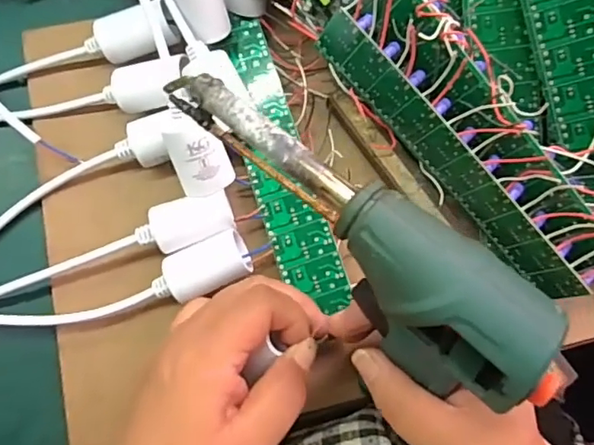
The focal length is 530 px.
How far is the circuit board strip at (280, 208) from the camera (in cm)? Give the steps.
Edges: (233, 18), (330, 313)
True size ≈ 18.6 cm
Size in the image = √((330 − 233)² + (313 − 18)²) = 311 px
Depth = focal length × true size / size in the image = 530 × 18.6 / 311 = 31.7 cm
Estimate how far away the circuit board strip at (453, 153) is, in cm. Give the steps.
Edges: (325, 26), (570, 298)
True size ≈ 20.7 cm
Size in the image = √((570 − 325)² + (298 − 26)²) = 366 px
Depth = focal length × true size / size in the image = 530 × 20.7 / 366 = 30.0 cm
